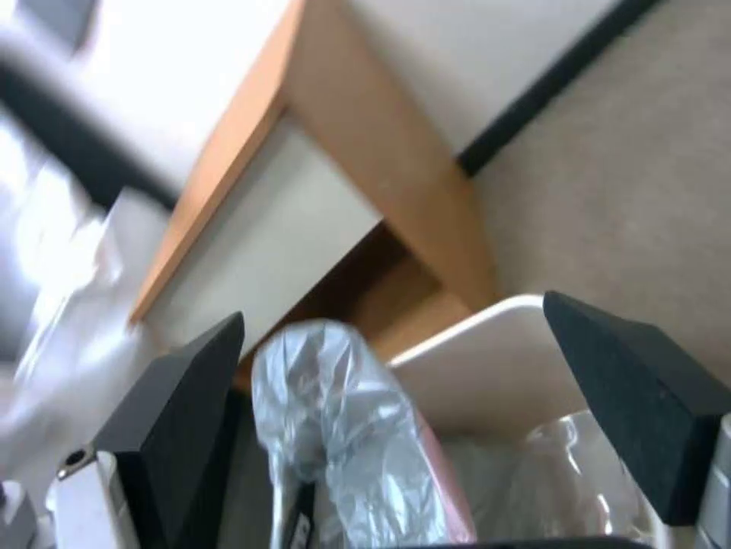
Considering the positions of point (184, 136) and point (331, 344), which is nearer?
point (331, 344)

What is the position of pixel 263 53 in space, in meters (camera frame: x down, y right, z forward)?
(-0.276, -0.172, 0.615)

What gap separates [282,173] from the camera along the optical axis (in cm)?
41.5

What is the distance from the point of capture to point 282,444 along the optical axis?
0.291 m

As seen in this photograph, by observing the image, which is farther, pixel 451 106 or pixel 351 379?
pixel 451 106

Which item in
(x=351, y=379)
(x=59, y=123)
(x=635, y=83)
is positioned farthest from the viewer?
(x=59, y=123)

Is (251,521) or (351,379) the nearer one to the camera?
(351,379)

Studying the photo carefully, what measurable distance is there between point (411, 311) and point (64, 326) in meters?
0.561

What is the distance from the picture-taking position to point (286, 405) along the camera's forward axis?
0.286 meters

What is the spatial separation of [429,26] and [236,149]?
1.400 feet

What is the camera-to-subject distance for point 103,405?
52.7cm

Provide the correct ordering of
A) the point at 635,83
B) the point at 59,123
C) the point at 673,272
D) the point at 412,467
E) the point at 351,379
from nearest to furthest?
the point at 412,467 → the point at 351,379 → the point at 673,272 → the point at 635,83 → the point at 59,123

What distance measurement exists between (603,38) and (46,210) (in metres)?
1.014

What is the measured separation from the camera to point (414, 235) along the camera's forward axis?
1.561 feet

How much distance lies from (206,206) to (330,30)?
0.851ft

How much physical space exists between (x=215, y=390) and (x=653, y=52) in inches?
30.64

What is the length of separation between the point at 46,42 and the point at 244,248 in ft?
1.769

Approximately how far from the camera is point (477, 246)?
0.661 metres

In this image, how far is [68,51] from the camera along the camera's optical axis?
2.179 ft

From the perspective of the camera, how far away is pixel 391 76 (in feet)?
2.154

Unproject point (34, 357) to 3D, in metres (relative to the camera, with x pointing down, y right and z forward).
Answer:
(0.089, -0.477, 0.525)

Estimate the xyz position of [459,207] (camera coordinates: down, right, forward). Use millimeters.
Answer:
(-92, 167, 673)

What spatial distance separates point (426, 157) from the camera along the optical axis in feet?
2.079
